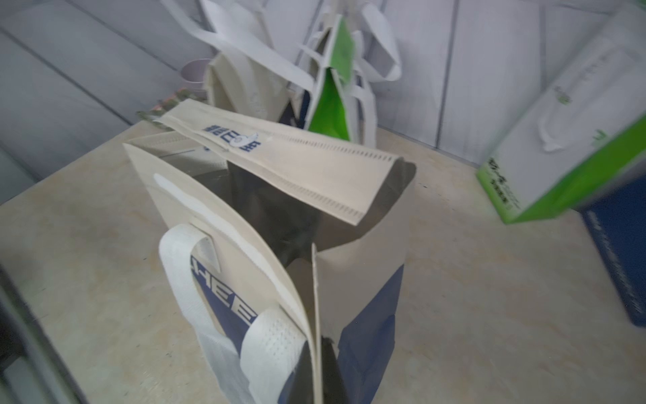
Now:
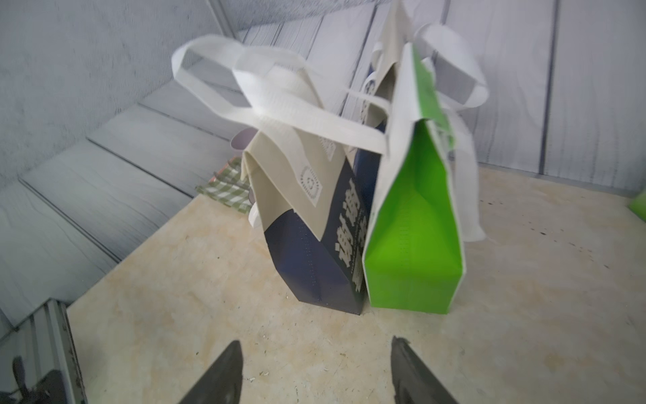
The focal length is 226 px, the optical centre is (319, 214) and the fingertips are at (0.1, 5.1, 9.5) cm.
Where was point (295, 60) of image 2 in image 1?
[253, 4]
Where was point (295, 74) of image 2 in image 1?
[252, 15]
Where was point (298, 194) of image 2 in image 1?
[248, 111]
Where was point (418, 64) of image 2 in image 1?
[342, 30]
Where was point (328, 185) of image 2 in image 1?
[272, 114]
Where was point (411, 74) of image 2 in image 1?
[334, 35]
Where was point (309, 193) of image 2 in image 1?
[256, 114]
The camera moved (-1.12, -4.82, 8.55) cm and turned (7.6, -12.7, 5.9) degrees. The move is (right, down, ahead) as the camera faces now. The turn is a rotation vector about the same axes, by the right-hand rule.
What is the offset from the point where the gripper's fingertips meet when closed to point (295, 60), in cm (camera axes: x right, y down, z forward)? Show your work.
In image 1: (253, 4)
Lens distortion: small
With the camera's turn undone = (253, 4) rotated by (-7.6, 12.7, -5.9) degrees = (292, 66)
Disparity in y = 66 − 60 = 6 px, too small to triangulate
Depth ≈ 18.8 cm
Right of the camera ≈ -2.0 cm
Down from the camera ≈ -12.0 cm
Offset = (right, down, depth) − fingertips = (-2.0, -12.0, 18.8) − (0.1, 5.1, 9.5) = (-2.1, -17.1, 9.3) cm
Would closing now pinch that exact spot? no
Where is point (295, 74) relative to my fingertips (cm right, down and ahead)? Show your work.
In image 1: (252, 15)
Lens distortion: small
With the camera's turn undone = (252, 15) rotated by (-7.6, 12.7, -5.9) degrees = (292, 74)
Disparity in x = 292 − 295 = -3 px, too small to triangulate
Depth ≈ 17.9 cm
Right of the camera ≈ -1.8 cm
Down from the camera ≈ -10.3 cm
Offset = (right, down, depth) − fingertips = (-1.8, -10.3, 17.9) − (0.1, 5.1, 9.5) = (-1.9, -15.4, 8.4) cm
Would closing now pinch that exact spot? no
